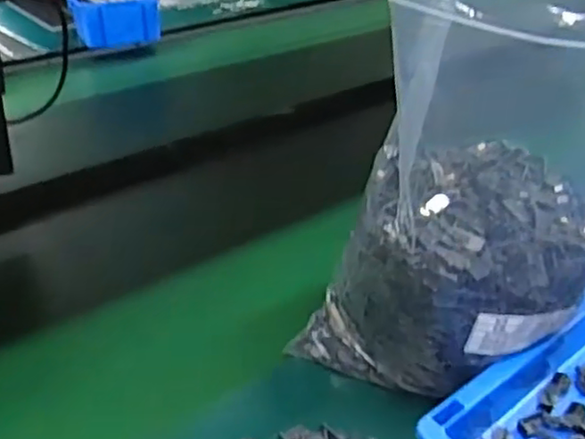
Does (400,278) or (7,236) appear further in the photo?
(7,236)

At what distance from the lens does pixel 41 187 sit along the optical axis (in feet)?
2.15

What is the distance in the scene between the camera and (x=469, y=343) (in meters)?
0.42

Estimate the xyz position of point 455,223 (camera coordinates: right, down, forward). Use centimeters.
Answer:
(10.4, 0.2, 42.6)

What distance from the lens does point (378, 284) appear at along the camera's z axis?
1.433ft

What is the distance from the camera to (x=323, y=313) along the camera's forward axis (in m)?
0.52

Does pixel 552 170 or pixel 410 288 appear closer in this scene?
pixel 410 288

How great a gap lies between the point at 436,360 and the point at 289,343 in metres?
0.12

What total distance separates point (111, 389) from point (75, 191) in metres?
0.28

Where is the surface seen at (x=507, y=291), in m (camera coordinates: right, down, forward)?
(0.129, 0.043, 0.404)

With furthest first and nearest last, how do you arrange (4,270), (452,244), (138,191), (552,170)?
(138,191), (4,270), (552,170), (452,244)

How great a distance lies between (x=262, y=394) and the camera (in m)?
0.48

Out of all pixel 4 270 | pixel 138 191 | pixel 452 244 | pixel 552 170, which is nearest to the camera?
pixel 452 244

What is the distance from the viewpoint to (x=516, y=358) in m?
0.44

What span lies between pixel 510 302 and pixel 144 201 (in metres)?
0.42

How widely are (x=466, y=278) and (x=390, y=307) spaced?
0.200ft

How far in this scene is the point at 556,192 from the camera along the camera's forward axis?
19.02 inches

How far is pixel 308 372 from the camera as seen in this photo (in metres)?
0.50

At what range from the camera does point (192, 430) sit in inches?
17.44

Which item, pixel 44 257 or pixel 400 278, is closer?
pixel 400 278

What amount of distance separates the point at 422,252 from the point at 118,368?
23.3 cm

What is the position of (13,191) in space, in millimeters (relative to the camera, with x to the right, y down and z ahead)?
(-275, -28, 642)

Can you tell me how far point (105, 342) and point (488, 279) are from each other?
277 mm
